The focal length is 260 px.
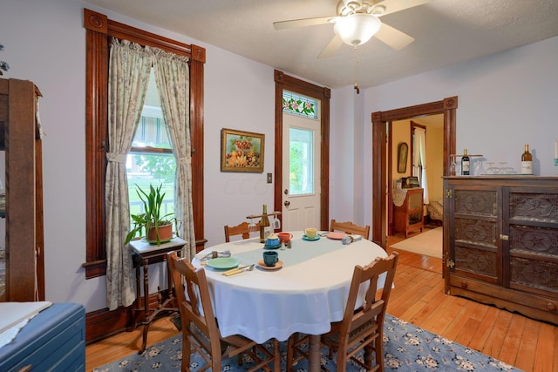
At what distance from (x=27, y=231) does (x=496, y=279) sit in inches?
144

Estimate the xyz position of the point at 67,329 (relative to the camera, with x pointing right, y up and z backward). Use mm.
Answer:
(-856, -583, -1057)

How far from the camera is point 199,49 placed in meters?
2.70

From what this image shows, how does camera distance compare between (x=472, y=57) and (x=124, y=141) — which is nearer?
(x=124, y=141)

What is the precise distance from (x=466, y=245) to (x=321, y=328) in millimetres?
2360

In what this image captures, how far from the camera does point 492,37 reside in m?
2.60

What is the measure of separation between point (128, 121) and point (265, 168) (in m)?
1.60

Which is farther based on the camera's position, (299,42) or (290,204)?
(290,204)

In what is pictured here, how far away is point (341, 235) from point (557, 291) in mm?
1957

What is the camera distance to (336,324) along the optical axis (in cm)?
148

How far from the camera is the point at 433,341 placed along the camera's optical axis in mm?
2090

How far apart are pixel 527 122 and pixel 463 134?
0.58m

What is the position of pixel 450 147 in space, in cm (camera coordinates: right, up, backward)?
(218, 49, -332)

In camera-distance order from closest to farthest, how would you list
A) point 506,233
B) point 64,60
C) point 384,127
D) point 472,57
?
point 64,60 < point 506,233 < point 472,57 < point 384,127

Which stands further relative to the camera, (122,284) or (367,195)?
(367,195)

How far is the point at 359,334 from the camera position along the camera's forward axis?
148 centimetres

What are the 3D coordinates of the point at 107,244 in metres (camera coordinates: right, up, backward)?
(-1.41, -0.48, -2.15)

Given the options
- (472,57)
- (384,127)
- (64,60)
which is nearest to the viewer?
(64,60)

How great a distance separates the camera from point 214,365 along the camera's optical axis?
4.27 feet

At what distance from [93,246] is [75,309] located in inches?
49.5

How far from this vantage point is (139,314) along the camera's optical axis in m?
2.36

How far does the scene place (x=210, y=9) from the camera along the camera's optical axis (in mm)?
2168

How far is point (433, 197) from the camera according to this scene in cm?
702
